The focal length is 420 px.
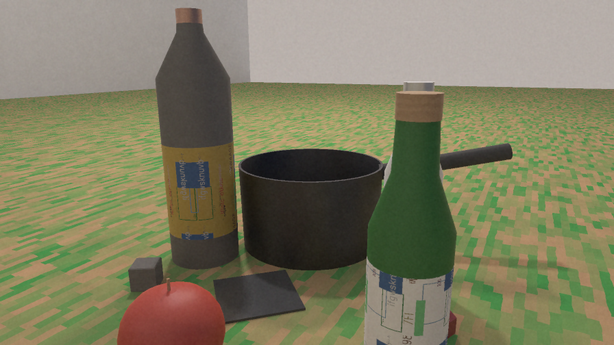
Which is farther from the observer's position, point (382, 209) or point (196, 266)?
point (196, 266)

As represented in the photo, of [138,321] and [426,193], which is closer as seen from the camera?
[426,193]

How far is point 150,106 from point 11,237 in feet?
6.742

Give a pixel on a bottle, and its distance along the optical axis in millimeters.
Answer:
(411,234), 264 millimeters

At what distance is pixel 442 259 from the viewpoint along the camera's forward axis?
0.269m

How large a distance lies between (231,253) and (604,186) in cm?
78.3

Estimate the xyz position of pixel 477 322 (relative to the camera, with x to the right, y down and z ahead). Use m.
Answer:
(0.169, 0.149, 0.414)

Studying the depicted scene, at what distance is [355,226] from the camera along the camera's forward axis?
1.714 feet

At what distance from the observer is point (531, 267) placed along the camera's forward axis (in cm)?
52.6

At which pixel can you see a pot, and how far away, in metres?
(321,209), 0.498 metres

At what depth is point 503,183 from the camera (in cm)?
88.7

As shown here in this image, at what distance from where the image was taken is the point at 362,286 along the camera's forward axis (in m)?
0.483

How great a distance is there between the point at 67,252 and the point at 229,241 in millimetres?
234

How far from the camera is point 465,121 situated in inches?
71.89

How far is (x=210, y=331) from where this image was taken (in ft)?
1.049

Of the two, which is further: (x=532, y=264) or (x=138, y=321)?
(x=532, y=264)

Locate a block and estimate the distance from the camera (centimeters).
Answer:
(145,274), 46.8 centimeters

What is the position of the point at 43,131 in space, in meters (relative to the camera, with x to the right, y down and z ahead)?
(-1.012, -0.157, 1.609)

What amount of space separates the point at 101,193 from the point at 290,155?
422 mm

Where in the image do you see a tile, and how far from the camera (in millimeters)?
[257,296], 457 millimeters

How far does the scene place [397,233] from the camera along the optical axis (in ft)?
0.877
